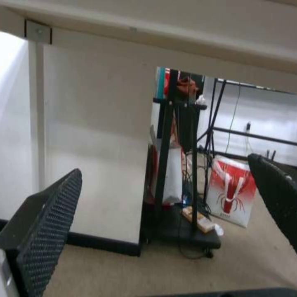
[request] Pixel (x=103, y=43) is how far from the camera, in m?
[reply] around 0.668 meters
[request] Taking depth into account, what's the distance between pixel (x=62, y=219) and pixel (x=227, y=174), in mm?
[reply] around 1372 millimeters
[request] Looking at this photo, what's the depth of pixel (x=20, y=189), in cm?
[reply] around 90.5 centimeters
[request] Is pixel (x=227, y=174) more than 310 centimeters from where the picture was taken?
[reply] no
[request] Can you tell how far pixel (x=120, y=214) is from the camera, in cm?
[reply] around 91.8 centimeters
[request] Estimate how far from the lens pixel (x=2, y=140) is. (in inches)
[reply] around 34.0 inches
